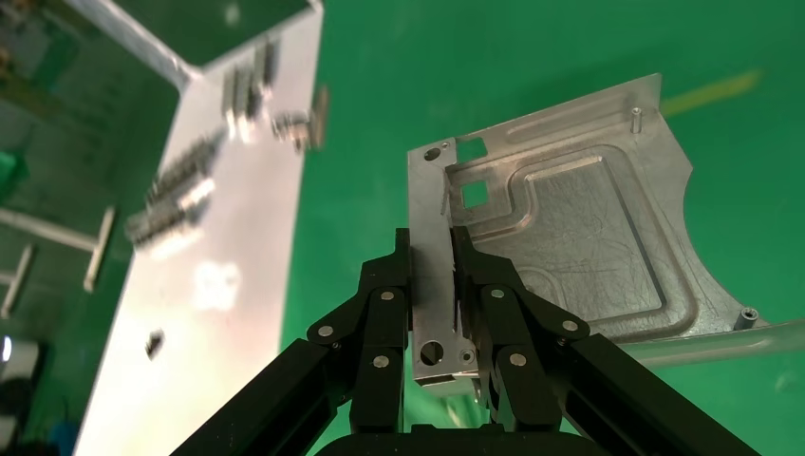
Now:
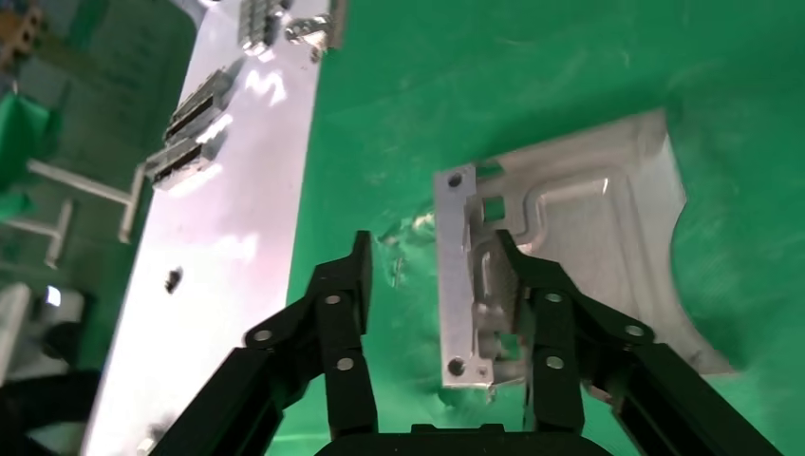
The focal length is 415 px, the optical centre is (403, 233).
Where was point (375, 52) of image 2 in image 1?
[371, 143]
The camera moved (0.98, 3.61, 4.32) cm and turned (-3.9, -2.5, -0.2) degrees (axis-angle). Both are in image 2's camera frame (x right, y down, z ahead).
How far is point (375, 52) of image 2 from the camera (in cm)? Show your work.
Same point in image 1: (371, 143)
Lens distortion: small
Corrected for the turn = (371, 143) rotated by (3.9, 2.5, 0.2) degrees = (389, 113)
Shift in y = 113 − 52 = 61 px
Pixels from centre = 113 − 233 = -120 px
Depth = (focal length × move down − pixels from centre × move ahead) ÷ shift = (415 × 3.61 − (-120) × 4.32) ÷ 61 = (1498.15 − (-518.4)) ÷ 61 = 2016.55 ÷ 61 = 33.1 cm
